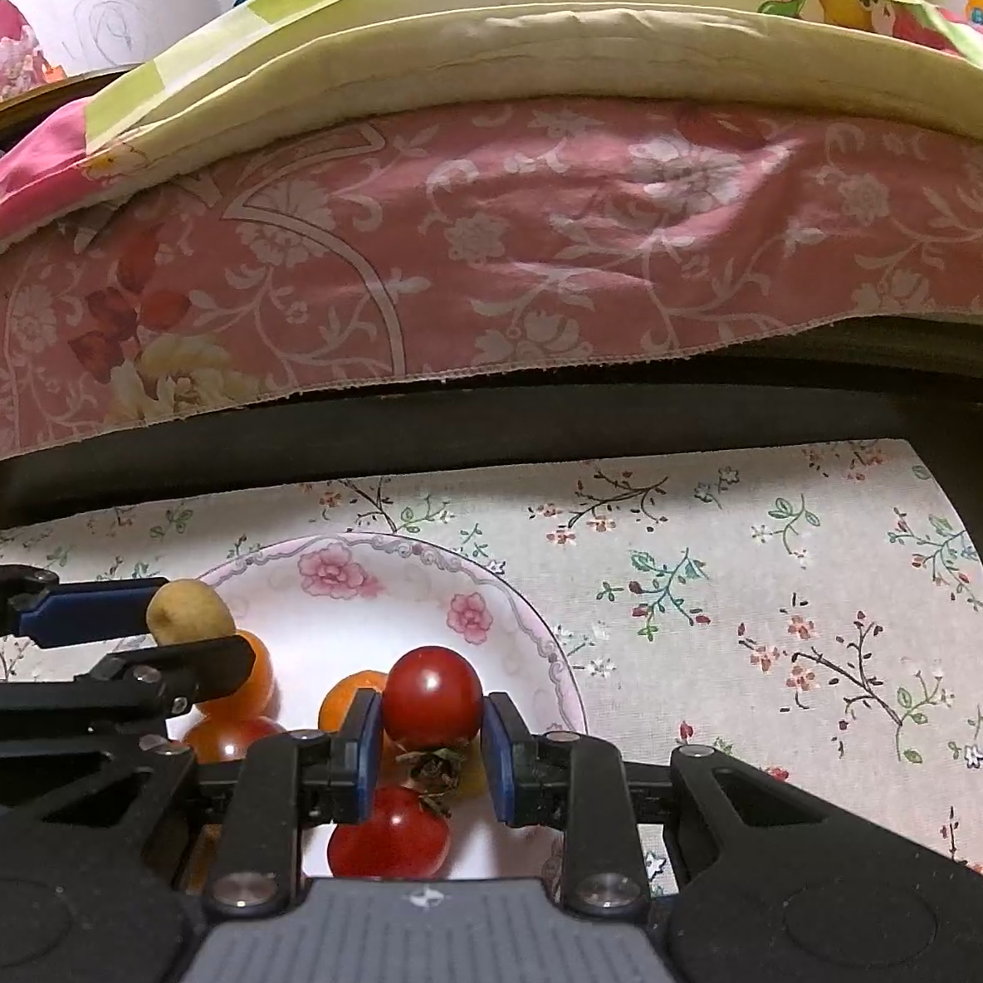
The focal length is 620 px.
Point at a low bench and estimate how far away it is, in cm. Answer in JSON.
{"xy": [792, 584], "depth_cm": 19.6}
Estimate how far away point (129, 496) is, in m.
0.326
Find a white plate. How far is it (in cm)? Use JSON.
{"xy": [335, 584], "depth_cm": 22.6}
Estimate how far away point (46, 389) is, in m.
0.284
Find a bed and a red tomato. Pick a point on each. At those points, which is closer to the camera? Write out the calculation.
Bed: pixel (502, 434), depth ≈ 25.9 cm
Red tomato: pixel (432, 695), depth ≈ 13.1 cm
Depths: 13.1 < 25.9
Closer to the camera: red tomato
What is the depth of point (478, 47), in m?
0.170
